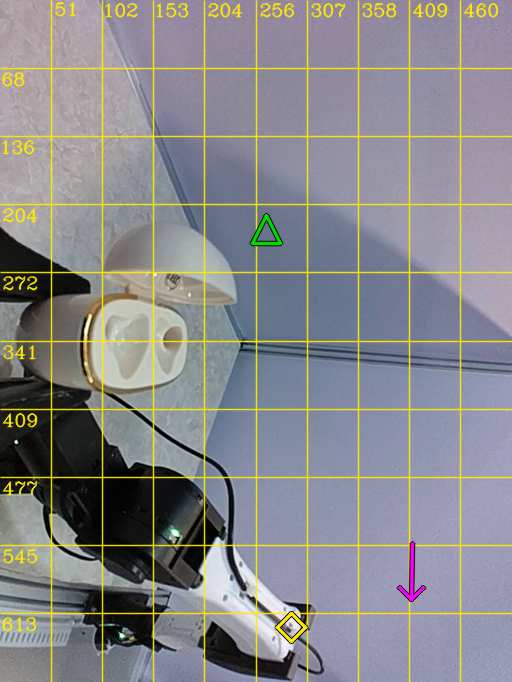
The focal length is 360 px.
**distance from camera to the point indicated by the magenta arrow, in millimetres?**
It's 602 mm away.

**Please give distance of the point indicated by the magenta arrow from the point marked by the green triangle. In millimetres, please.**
I'd say 872 mm.

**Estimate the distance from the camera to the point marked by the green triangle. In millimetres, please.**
I'd say 749 mm.

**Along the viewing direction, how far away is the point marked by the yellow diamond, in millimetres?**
It's about 283 mm away.

